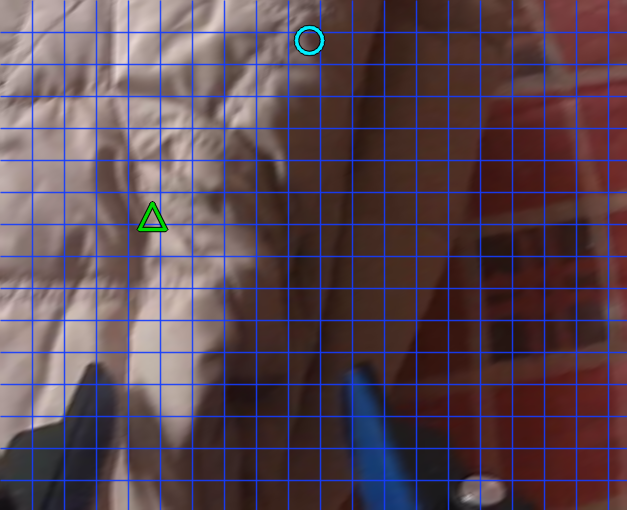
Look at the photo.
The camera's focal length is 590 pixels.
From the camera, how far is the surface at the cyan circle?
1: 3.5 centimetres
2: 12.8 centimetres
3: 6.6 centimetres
2: 12.8 centimetres
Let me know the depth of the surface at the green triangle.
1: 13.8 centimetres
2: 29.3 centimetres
1: 13.8 centimetres
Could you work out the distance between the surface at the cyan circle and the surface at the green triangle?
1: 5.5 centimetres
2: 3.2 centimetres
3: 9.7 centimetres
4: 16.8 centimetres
1: 5.5 centimetres
